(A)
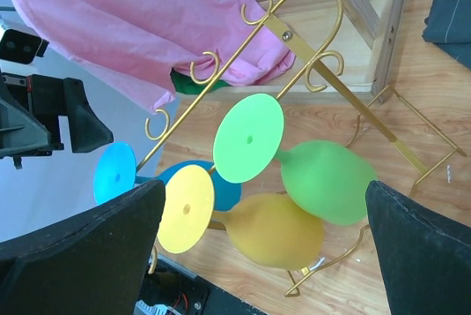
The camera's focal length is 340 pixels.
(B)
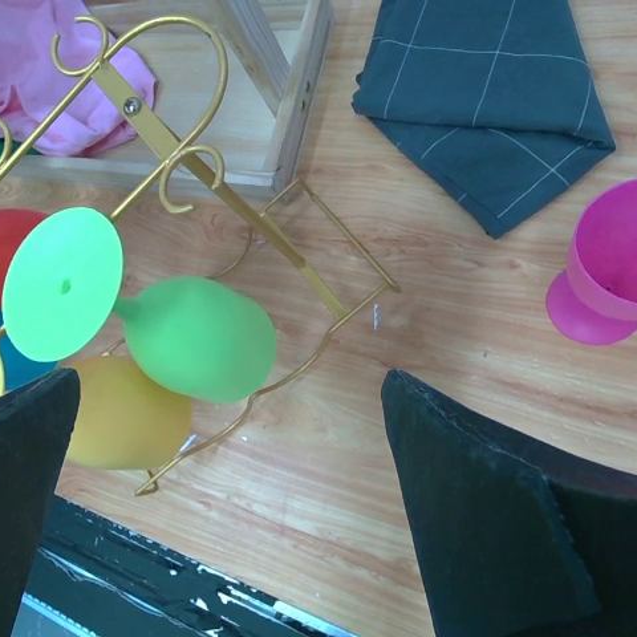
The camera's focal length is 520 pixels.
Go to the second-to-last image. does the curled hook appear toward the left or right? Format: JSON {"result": "right"}
